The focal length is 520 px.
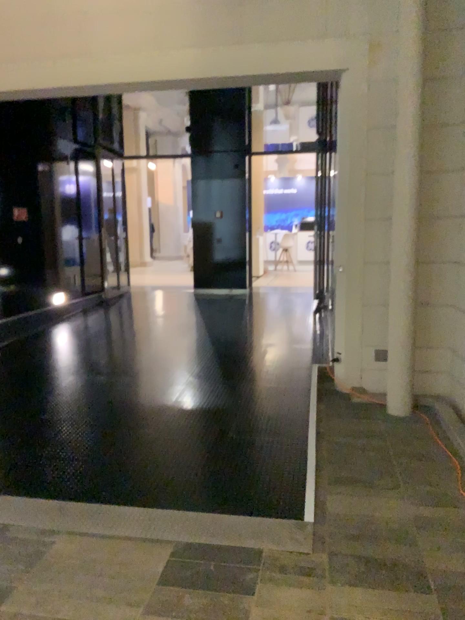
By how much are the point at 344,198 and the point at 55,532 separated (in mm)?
3617

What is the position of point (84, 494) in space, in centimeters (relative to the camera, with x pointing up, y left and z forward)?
(-114, 88, 313)

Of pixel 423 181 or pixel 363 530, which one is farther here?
pixel 423 181

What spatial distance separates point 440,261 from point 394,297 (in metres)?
0.71

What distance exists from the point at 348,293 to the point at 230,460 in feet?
7.11

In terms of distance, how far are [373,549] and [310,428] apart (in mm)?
1441

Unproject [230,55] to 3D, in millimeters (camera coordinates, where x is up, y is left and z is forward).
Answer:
(2272, 13, 4797)

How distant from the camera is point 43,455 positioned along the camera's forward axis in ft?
11.9

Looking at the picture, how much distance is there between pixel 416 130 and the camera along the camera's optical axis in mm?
4578

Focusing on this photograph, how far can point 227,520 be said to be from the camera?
278 centimetres

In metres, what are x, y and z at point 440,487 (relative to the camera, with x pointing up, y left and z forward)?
(-1.12, -1.28, 3.20)

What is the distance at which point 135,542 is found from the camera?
2635 millimetres

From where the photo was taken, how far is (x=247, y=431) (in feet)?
12.8

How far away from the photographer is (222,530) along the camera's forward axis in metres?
2.71

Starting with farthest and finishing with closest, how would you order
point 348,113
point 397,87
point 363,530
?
point 348,113
point 397,87
point 363,530

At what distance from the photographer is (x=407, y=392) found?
4.45 m

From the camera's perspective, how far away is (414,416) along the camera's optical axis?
4398 millimetres

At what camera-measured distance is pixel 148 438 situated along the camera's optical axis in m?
3.80

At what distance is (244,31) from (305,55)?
2.05ft

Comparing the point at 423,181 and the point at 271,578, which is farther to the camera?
the point at 423,181

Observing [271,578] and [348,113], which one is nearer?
[271,578]

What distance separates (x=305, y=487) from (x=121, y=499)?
1.10m

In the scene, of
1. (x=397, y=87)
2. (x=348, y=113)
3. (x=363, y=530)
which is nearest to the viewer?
(x=363, y=530)
